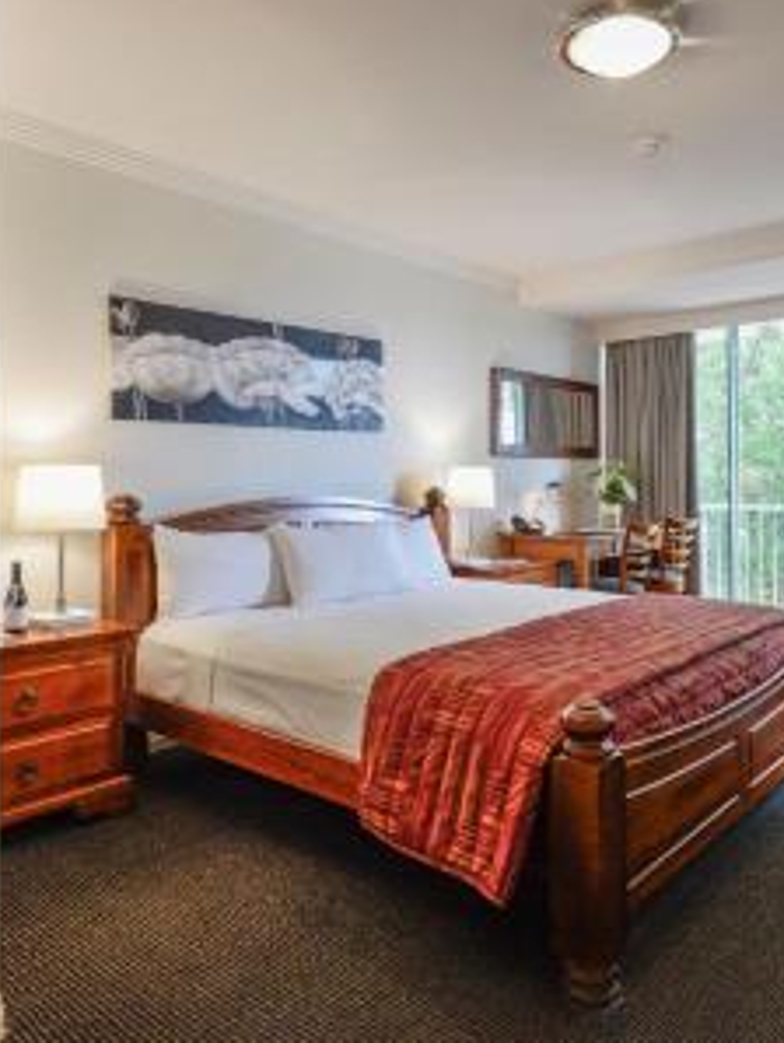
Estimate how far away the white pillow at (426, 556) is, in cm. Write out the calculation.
Endpoints: (415, 518), (432, 586)
True size ~ 34.5 cm
Apparent size = sqrt((432 - 415)**2 + (586 - 518)**2) = 70 px
Focal length ~ 840 px
Distance from the camera = focal length * true size / apparent size = 840 * 34.5 / 70 = 414.0 cm
